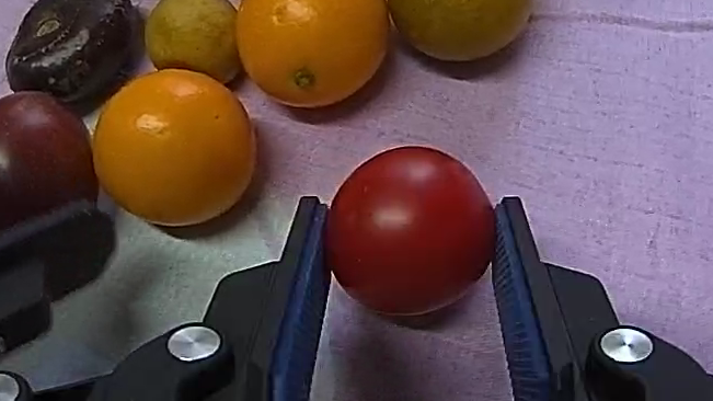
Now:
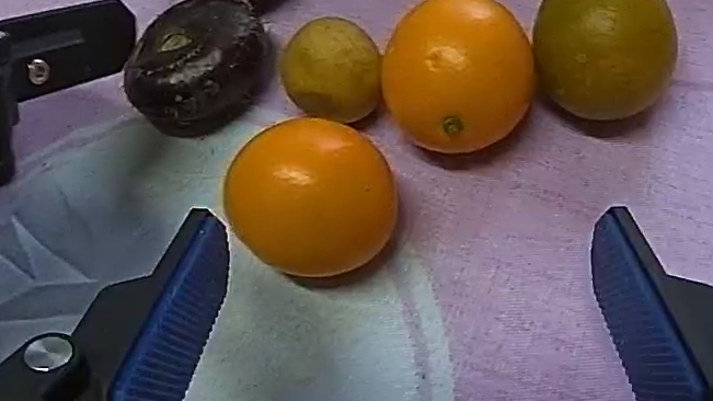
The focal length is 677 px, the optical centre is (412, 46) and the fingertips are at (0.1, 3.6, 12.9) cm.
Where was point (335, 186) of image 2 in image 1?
[190, 135]
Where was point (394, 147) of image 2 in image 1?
[260, 107]
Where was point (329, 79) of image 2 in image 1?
[187, 45]
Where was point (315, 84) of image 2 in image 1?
[175, 52]
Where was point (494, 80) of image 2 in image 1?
[340, 29]
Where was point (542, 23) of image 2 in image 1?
out of view
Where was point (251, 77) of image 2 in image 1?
[121, 52]
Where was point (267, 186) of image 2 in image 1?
[128, 140]
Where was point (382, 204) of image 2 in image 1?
[240, 153]
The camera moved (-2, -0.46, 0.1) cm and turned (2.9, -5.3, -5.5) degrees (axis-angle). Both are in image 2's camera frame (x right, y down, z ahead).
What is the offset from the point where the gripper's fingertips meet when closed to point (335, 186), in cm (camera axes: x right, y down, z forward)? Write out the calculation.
Same point in image 1: (190, 135)
Lens distortion: too large to triangulate
Depth by eye ≈ 13.3 cm
Right of the camera = (x − centre x) × depth ÷ focal length = (335 − 412) × 13.3 ÷ 677 = -1.5 cm
Down from the camera = (y − centre y) × depth ÷ focal length = (186 − 46) × 13.3 ÷ 677 = 2.8 cm
From the fingertips = (right, down, depth) − fingertips = (-1.5, 2.8, 13.3) − (0.1, 3.6, 12.9) = (-1.6, -0.8, 0.4) cm
Would closing now pinch that exact spot? maybe
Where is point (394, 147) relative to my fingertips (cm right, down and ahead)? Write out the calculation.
Same point in image 1: (260, 107)
Lens distortion: small
Without the rotation = (260, 107) rotated by (-2.9, 5.3, 5.5) degrees = (317, 129)
Disparity in x = 317 − 394 = -77 px
Pixels from centre = 317 − 412 = -95 px
Depth = (focal length × move right − pixels from centre × move ahead) ÷ disparity = (677 × (-2) − (-95) × 0.1) ÷ (-77) = (-1354 − (-9.5)) ÷ (-77) = -1344.5 ÷ (-77) = 17.5 cm
Right of the camera = (x − centre x) × depth ÷ focal length = (394 − 412) × 17.5 ÷ 677 = -0.5 cm
Down from the camera = (y − centre y) × depth ÷ focal length = (147 − 46) × 17.5 ÷ 677 = 2.6 cm
From the fingertips = (right, down, depth) − fingertips = (-0.5, 2.6, 17.5) − (0.1, 3.6, 12.9) = (-0.6, -1.0, 4.6) cm
Would closing now pinch that exact spot? no
